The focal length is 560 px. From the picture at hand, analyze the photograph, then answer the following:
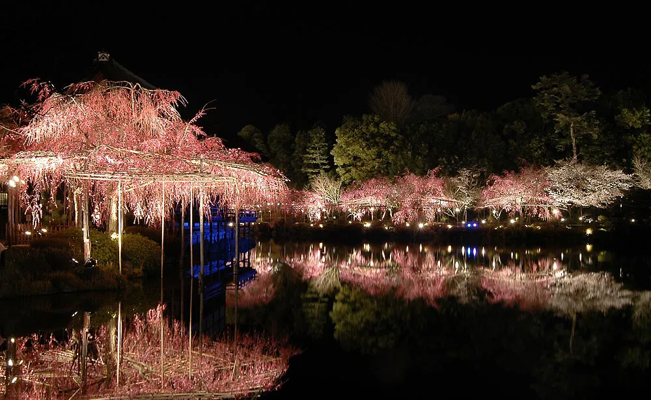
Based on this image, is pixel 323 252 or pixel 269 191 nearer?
pixel 269 191

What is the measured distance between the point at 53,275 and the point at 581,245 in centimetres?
2448

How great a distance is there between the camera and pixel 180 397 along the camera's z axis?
6031mm

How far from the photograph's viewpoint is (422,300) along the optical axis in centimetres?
1215

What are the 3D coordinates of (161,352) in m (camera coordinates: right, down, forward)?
(-2.23, 2.07, 7.69)

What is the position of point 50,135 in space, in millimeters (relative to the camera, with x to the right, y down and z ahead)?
(-6453, -1504, 13234)

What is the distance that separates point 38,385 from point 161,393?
4.74 ft

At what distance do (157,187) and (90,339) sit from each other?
24.6ft

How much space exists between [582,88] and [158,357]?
1414 inches

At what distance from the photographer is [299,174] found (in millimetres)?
43344

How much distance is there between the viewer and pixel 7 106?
48.3ft

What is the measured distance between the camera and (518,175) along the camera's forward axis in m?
33.1

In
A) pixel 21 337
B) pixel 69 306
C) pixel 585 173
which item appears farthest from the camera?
pixel 585 173

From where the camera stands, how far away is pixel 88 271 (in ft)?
41.8

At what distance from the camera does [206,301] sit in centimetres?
1177

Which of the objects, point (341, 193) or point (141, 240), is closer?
point (141, 240)

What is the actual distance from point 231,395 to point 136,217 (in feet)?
53.2

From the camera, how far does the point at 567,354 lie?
8000mm

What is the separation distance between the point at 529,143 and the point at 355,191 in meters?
11.8

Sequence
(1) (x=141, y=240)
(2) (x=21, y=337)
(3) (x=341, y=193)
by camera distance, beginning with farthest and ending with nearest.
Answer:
(3) (x=341, y=193) → (1) (x=141, y=240) → (2) (x=21, y=337)

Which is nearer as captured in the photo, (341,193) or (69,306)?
(69,306)

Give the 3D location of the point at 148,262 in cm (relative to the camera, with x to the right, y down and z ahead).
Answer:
(-476, 167, 1514)

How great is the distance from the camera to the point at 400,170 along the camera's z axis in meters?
37.4
